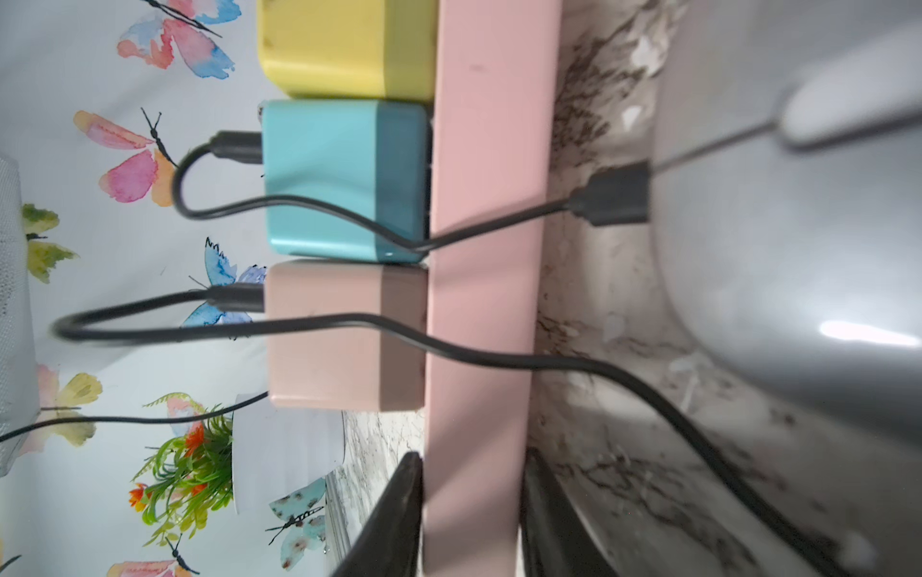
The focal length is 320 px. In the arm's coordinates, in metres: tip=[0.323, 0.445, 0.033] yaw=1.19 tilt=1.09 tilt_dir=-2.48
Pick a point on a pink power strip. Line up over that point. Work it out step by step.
Pink power strip: pixel (489, 250)
Going straight down, the gripper lands at: (531, 449)
Error right in the picture ≈ 0.019 m (measured parallel to the ground, though from here the point appears left of the landing spot)
Error up in the picture ≈ 0.058 m
Picture right, in the arm's axes = (cos(yaw), sin(yaw)) = (cos(1.19), sin(1.19)) = (0.372, 0.928)
Picture up, in the arm's axes = (-sin(yaw), cos(yaw)) = (-0.928, 0.372)
Move = error right · picture right + error up · picture up = 0.019 · (0.372, 0.928) + 0.058 · (-0.928, 0.372) = (-0.047, 0.039) m
New position = tip + move = (0.323, 0.445) + (-0.047, 0.039) = (0.276, 0.484) m
Length of the move = √((-0.047)² + 0.039²) = 0.061 m
Lined up to begin with (within 0.02 m)? 0.061 ≥ 0.02, so no
